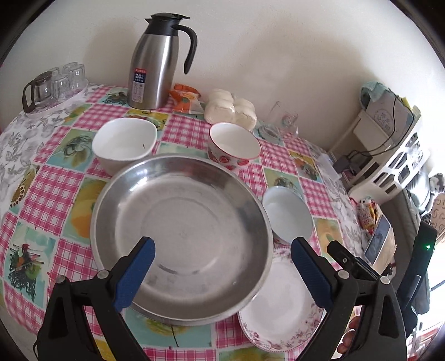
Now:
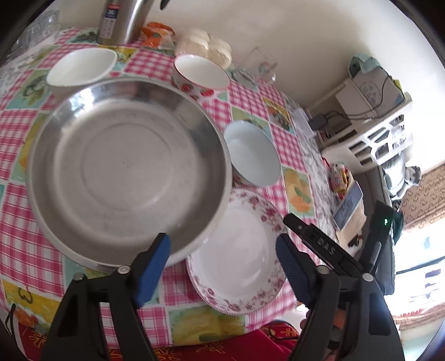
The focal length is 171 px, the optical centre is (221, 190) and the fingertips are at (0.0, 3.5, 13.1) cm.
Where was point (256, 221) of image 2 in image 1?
[294, 273]
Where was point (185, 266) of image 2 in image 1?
[237, 316]
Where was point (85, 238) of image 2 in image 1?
[153, 298]
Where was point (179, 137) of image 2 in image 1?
[225, 209]
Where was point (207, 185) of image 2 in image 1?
[252, 250]
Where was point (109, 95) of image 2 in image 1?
[158, 170]
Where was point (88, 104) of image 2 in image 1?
[140, 179]
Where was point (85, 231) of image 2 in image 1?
[152, 292]
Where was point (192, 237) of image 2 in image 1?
[244, 295]
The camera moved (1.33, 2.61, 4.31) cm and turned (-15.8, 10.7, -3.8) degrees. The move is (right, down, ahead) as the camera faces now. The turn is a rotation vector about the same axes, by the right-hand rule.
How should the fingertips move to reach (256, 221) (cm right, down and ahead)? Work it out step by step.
In image 1: (294, 273)
Lens distortion: too large to triangulate
Estimated depth ≈ 27.0 cm
Right of the camera ≈ 5.7 cm
Down from the camera ≈ 4.9 cm
From the fingertips = (right, down, depth) - fingertips = (5.7, 4.9, 27.0) - (0.0, 3.5, 13.1) = (5.7, 1.4, 13.9) cm
Between the fingers? no
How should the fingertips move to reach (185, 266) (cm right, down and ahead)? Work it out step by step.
In image 1: (237, 316)
Lens distortion: too large to triangulate
Estimated depth ≈ 19.5 cm
Right of the camera ≈ -4.5 cm
Down from the camera ≈ 9.4 cm
From the fingertips = (right, down, depth) - fingertips = (-4.5, 9.4, 19.5) - (0.0, 3.5, 13.1) = (-4.5, 5.9, 6.4) cm
Between the fingers? no
